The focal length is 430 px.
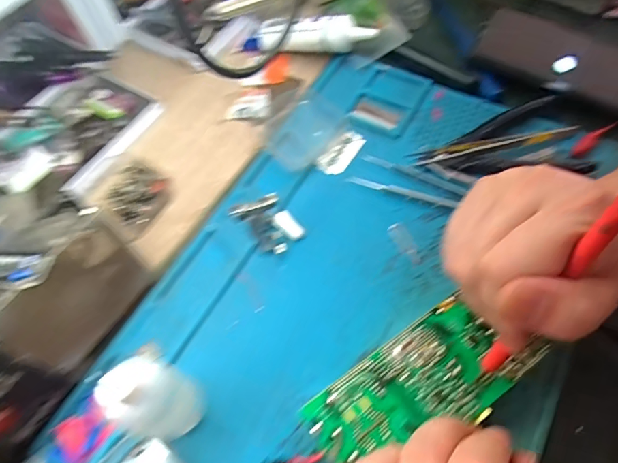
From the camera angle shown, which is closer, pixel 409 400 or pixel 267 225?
pixel 409 400

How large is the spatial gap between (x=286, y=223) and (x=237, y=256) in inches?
1.62

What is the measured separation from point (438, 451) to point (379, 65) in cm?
31.8

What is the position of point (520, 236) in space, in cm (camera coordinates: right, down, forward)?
(8.4, 0.2, 16.9)

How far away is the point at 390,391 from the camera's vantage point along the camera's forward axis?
0.231m

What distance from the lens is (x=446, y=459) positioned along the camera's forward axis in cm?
15.4

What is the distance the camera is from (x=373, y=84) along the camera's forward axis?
372mm

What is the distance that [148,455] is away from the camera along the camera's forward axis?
0.241 metres

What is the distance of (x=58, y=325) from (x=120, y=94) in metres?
0.231

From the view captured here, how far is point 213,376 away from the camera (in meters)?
0.262

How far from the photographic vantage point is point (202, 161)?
0.348 meters

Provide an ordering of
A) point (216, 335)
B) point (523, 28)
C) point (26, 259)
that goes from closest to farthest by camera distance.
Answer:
point (26, 259) < point (216, 335) < point (523, 28)

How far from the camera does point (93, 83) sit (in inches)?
15.60

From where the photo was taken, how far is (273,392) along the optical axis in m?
0.257

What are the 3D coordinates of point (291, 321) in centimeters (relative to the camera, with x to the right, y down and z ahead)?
(-1.2, 5.8, 27.7)

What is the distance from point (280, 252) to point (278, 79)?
0.598 feet

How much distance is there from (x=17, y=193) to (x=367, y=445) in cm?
32.5

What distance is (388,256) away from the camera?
0.963ft

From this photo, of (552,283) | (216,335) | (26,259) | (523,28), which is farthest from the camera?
(523,28)

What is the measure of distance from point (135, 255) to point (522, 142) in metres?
0.289

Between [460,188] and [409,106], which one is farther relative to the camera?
[409,106]

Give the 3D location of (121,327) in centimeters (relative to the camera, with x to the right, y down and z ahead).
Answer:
(-12.3, 6.3, 28.1)

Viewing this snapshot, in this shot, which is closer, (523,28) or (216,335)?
(216,335)
